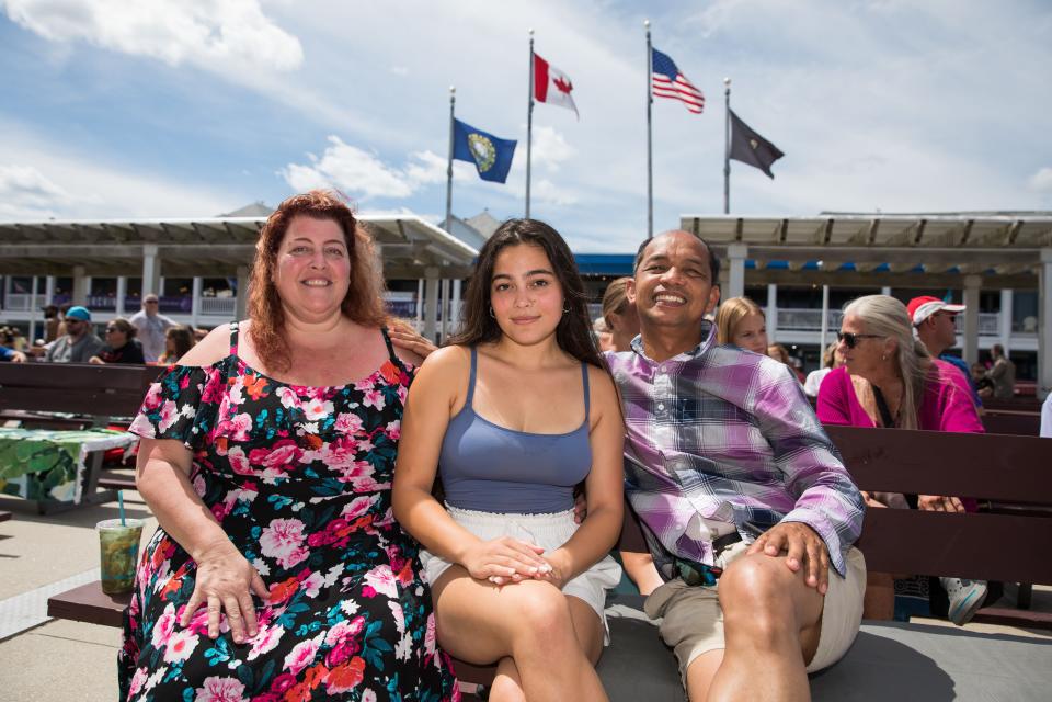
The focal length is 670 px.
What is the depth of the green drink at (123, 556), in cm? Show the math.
Endpoints: (118, 518), (123, 594)
True span ≈ 25.8 cm
Span in pixels = √((123 − 118)² + (594 − 518)²) = 76 px
Distance from the camera = focal length × true span ÷ span in pixels = 670 × 25.8 ÷ 76 = 227.4 cm
